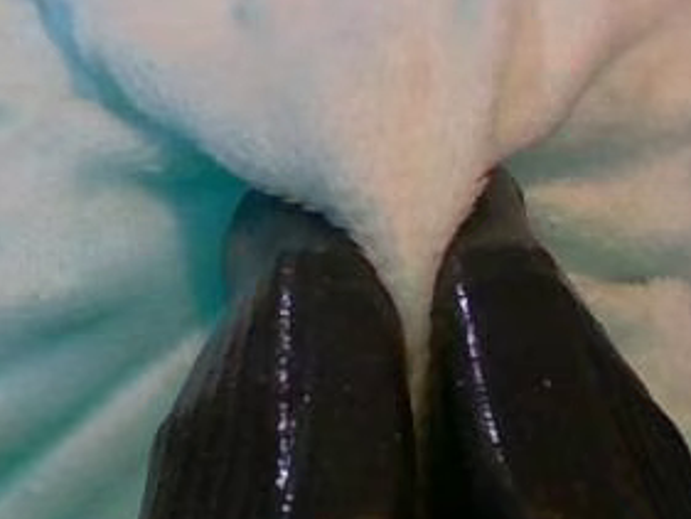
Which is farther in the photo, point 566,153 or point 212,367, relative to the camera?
point 566,153

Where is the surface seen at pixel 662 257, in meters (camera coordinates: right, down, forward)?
(0.041, -0.001, 0.133)

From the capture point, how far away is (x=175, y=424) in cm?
6.9

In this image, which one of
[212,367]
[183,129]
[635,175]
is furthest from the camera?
[635,175]

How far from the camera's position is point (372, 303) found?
73 mm

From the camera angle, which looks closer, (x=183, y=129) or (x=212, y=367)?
(x=212, y=367)

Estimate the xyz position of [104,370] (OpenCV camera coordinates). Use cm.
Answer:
(-2.3, 1.0, 9.6)

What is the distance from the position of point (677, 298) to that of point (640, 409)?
7.0 centimetres

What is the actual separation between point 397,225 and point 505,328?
14 millimetres

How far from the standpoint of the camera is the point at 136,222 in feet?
0.33

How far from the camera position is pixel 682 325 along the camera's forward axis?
132mm

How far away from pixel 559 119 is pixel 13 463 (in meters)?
0.07

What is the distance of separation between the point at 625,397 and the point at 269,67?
4.6 centimetres

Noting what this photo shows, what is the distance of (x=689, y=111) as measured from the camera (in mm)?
129

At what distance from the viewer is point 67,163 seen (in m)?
0.10

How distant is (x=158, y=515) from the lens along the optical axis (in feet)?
0.21

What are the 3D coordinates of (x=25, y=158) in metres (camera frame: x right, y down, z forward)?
(-0.035, -0.011, 0.106)

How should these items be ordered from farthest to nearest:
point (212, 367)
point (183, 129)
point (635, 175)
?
point (635, 175)
point (183, 129)
point (212, 367)

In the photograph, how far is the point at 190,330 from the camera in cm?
10.0

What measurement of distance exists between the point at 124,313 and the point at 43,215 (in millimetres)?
14

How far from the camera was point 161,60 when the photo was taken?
102mm
